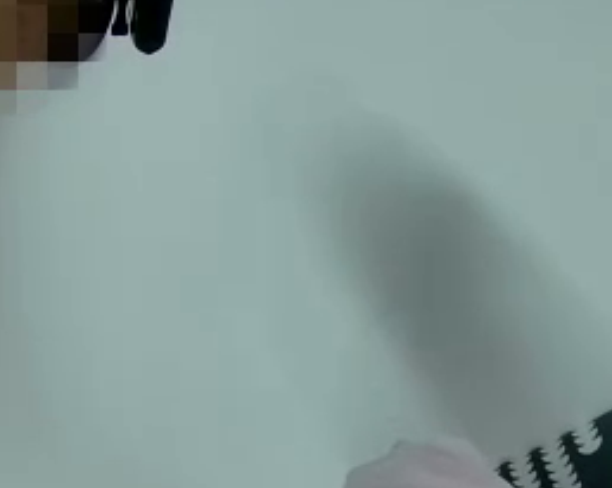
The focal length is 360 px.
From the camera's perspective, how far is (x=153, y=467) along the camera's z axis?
95.5cm

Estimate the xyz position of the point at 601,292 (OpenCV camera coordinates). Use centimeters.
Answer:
(45.8, 5.1, 44.1)

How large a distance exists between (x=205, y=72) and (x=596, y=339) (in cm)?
92.2

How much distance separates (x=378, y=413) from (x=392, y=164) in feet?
1.499

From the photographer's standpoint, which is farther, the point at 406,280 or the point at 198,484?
the point at 198,484

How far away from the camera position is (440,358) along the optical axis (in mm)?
566

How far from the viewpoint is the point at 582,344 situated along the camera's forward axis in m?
0.450

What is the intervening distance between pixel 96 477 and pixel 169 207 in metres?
1.066

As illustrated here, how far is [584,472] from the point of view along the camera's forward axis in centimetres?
38.4

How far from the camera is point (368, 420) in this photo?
63.0cm

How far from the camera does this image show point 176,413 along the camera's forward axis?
876 millimetres

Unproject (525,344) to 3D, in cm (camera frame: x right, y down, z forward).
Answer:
(35.6, 15.3, 49.7)

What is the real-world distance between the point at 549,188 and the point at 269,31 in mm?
595

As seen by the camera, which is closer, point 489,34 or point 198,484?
point 489,34

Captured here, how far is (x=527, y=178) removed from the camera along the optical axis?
50.3 cm

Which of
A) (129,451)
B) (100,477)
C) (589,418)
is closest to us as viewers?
(589,418)

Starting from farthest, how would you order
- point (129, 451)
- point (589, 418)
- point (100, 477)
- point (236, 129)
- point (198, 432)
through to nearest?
point (100, 477) → point (129, 451) → point (198, 432) → point (236, 129) → point (589, 418)

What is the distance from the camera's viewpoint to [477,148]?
54.0 centimetres

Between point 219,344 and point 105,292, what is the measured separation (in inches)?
16.30

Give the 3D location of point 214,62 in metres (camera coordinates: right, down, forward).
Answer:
(-0.201, -0.383, 0.787)

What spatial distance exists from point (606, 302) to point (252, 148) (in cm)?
69.5

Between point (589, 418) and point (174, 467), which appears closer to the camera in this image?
point (589, 418)

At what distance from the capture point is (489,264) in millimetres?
529
